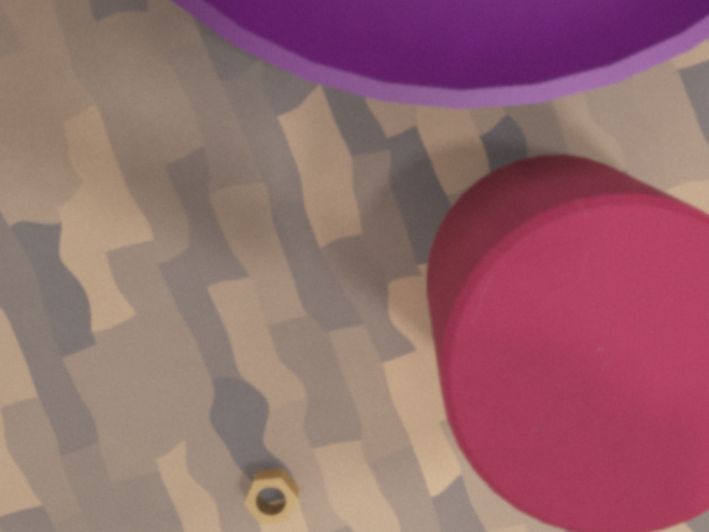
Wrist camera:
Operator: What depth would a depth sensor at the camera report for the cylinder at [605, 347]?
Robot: Approx. 13.8 cm
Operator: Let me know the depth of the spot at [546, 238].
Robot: Approx. 13.6 cm
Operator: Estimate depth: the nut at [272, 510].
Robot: Approx. 20.8 cm
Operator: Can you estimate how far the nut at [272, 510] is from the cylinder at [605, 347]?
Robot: Approx. 9.5 cm
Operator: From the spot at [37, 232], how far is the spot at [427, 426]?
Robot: Approx. 8.9 cm
